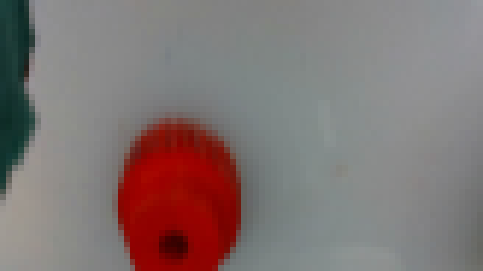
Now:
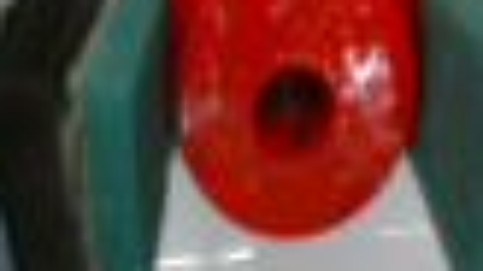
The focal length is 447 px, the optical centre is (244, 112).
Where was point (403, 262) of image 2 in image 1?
out of view
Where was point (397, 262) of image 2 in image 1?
out of view
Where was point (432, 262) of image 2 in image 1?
out of view
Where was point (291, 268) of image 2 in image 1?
out of view
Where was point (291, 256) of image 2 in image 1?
out of view
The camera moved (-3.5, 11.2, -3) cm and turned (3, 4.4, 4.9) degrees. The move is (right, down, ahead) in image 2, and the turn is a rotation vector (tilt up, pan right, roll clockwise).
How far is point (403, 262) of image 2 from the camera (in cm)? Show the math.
Same point in image 1: out of view, so can't triangulate
Depth by eye ≈ 34.0 cm
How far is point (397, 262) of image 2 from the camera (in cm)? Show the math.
Same point in image 1: out of view, so can't triangulate
Depth by eye ≈ 34.0 cm
